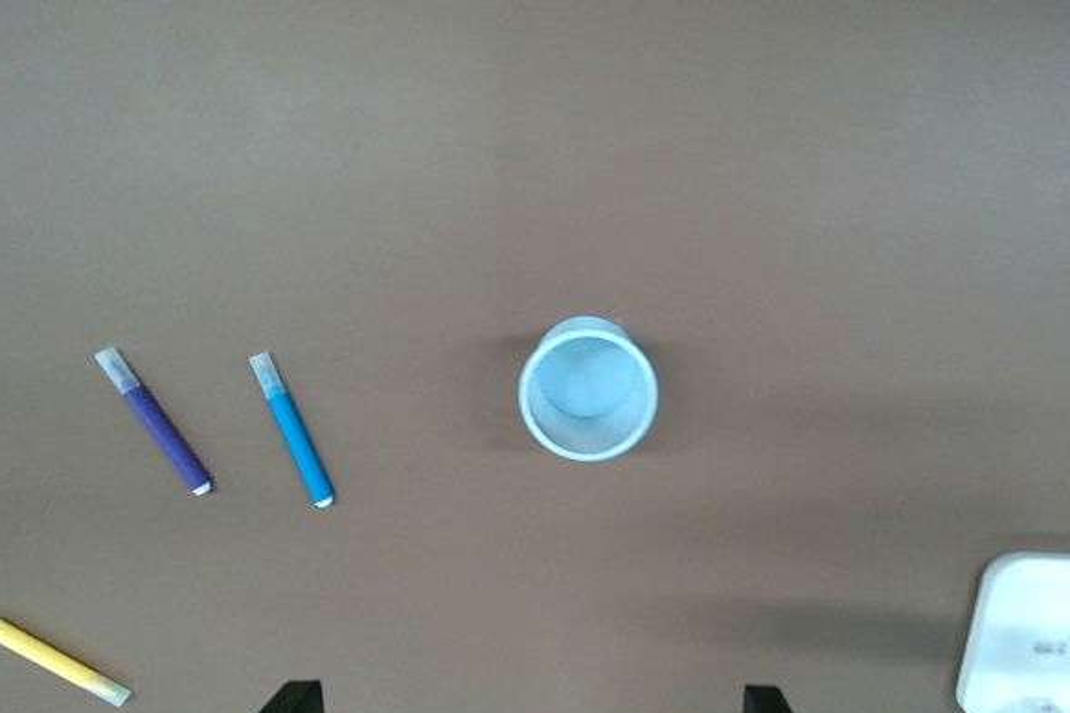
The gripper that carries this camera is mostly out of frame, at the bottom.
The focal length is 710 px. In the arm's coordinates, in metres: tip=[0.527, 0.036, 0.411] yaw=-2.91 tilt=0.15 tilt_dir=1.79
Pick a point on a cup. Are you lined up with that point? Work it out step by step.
Cup: pixel (587, 381)
Going straight down, the gripper lands at: (570, 379)
Gap right in the picture ~ 0.013 m
Gap up in the picture ~ -0.002 m
Picture right, in the arm's axes = (cos(yaw), sin(yaw)) = (cos(-2.91), sin(-2.91)) = (-0.973, -0.230)
Picture up, in the arm's axes = (-sin(yaw), cos(yaw)) = (0.230, -0.973)
Move = gap right * picture right + gap up * picture up = 0.013 * (-0.973, -0.230) + (-0.002) * (0.230, -0.973) = (-0.013, -0.001) m
New position = tip + move = (0.527, 0.036) + (-0.013, -0.001) = (0.514, 0.035) m
Distance to move = sqrt((-0.013)**2 + (-0.001)**2) = 0.013 m
Lined up (within 0.02 m)? 0.013 < 0.02, so yes
